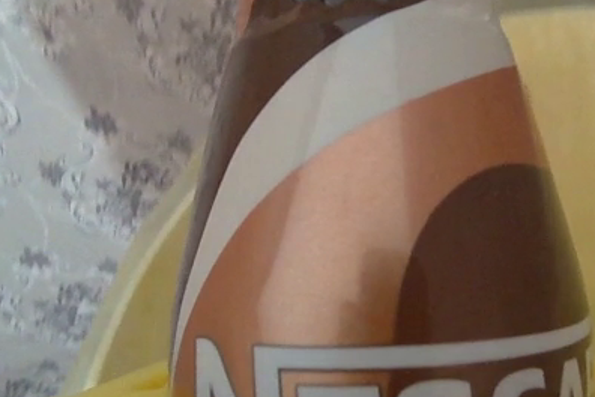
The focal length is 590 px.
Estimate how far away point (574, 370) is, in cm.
6.4
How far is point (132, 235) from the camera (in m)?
0.278
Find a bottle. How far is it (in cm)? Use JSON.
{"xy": [382, 352], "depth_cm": 5.6}
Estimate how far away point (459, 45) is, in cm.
6.7
